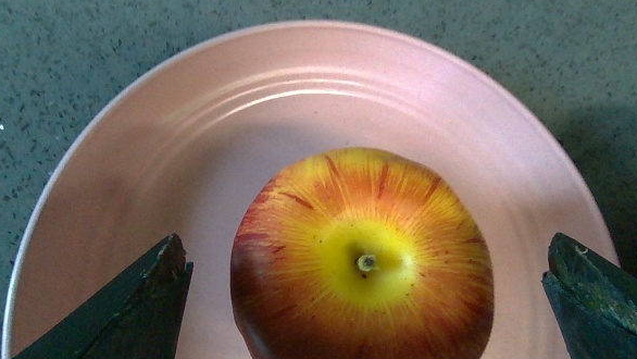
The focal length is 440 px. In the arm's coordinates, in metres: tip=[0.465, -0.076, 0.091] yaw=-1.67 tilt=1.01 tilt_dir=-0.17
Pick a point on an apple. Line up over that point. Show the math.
Apple: at (362, 299)
Spot straight below the gripper: (358, 240)
Offset right in the image ≈ 0.000 m
Offset up in the image ≈ -0.013 m
Image right, in the arm's axes = (cos(yaw), sin(yaw)) = (cos(-1.67), sin(-1.67)) = (-0.099, -0.995)
Image up, in the arm's axes = (-sin(yaw), cos(yaw)) = (0.995, -0.099)
Move = offset right * image right + offset up * image up = 0.000 * (-0.099, -0.995) + (-0.013) * (0.995, -0.099) = (-0.013, 0.001) m
Goal = tip + move = (0.465, -0.076) + (-0.013, 0.001) = (0.452, -0.075) m
Length of the move = sqrt((-0.013)^2 + 0.001^2) = 0.013 m
Lined up before moving (within 0.02 m)? 0.013 < 0.02, so yes
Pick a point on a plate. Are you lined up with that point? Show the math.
Plate: at (182, 150)
Spot straight below the gripper: (358, 240)
Offset right in the image ≈ -0.055 m
Offset up in the image ≈ 0.047 m
Image right, in the arm's axes = (cos(yaw), sin(yaw)) = (cos(-1.67), sin(-1.67)) = (-0.099, -0.995)
Image up, in the arm's axes = (-sin(yaw), cos(yaw)) = (0.995, -0.099)
Move = offset right * image right + offset up * image up = -0.055 * (-0.099, -0.995) + 0.047 * (0.995, -0.099) = (0.052, 0.050) m
Goal = tip + move = (0.465, -0.076) + (0.052, 0.050) = (0.517, -0.026) m
Length of the move = sqrt(0.052^2 + 0.050^2) = 0.072 m
Lined up (within 0.02 m)? 0.072 >= 0.02, so no
